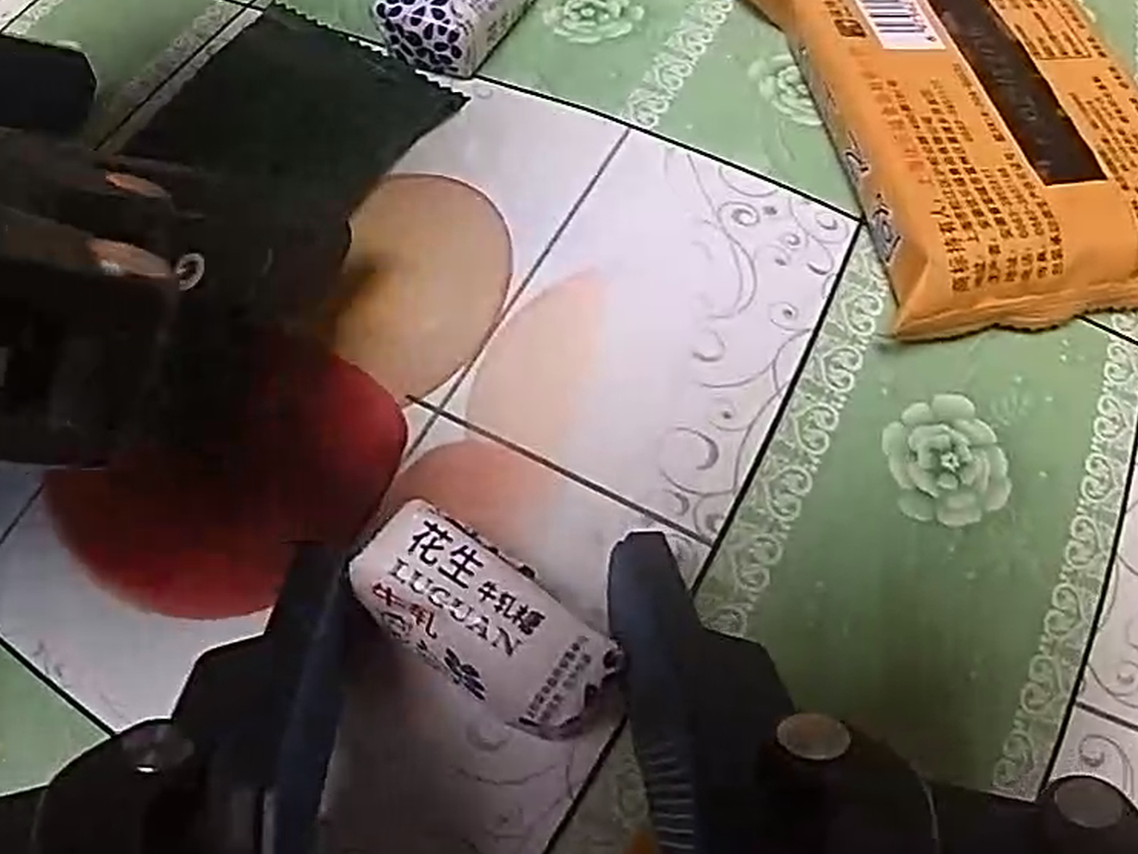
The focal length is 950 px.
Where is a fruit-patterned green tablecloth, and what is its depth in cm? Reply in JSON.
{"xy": [986, 573], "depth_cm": 12.1}
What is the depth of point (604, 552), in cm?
12.9
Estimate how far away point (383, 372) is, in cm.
14.7
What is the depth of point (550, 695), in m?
0.106
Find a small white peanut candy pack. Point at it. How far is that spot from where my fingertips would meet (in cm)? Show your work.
Where the fingertips would meet: pixel (483, 585), depth: about 12.9 cm
Small white peanut candy pack: pixel (482, 632), depth: about 10.6 cm
Forward = object depth - fingertip depth = 10.6 - 12.9 = -2.3 cm
Right of the fingertips: about 0.0 cm
Down from the fingertips: about -0.1 cm
Straight-line distance = sqrt(forward^2 + right^2 + down^2) = sqrt((-2.3)^2 + 0.0^2 + (-0.1)^2) = 2.3 cm
